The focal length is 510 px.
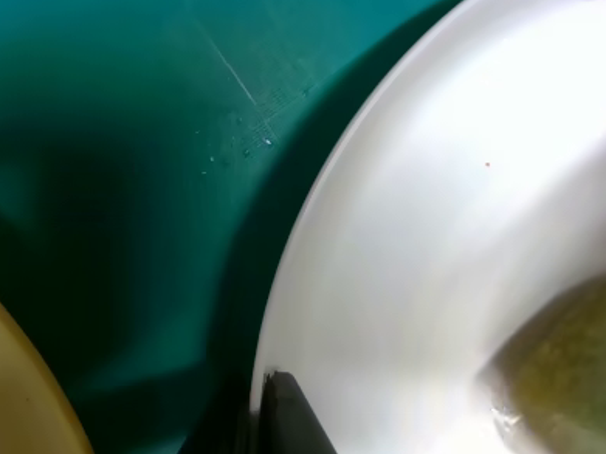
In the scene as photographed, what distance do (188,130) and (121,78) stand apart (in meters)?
0.015

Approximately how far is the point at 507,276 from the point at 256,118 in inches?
2.49

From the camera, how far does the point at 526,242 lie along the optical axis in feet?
0.368

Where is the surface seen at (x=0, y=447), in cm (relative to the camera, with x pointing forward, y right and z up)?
(8.7, -5.5, -4.0)

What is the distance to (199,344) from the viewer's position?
100 millimetres

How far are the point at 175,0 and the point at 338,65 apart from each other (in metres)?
0.034

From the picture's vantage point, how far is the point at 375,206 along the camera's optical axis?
0.101 m

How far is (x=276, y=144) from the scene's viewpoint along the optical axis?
0.326ft

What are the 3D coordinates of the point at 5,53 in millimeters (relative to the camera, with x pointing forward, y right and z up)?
(84, -53, 31)

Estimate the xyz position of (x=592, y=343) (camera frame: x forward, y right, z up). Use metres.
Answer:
(0.109, 0.059, -0.024)

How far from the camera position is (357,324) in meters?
0.104

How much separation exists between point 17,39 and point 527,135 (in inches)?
3.96

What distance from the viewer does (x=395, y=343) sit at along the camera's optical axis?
0.107 m

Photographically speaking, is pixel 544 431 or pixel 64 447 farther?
pixel 544 431

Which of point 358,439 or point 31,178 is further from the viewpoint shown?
point 358,439

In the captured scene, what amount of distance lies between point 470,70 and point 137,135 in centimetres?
6.6

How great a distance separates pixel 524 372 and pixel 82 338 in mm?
94

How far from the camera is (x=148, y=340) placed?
0.097 m

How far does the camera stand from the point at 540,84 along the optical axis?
0.106 metres

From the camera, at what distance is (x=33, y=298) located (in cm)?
9.0
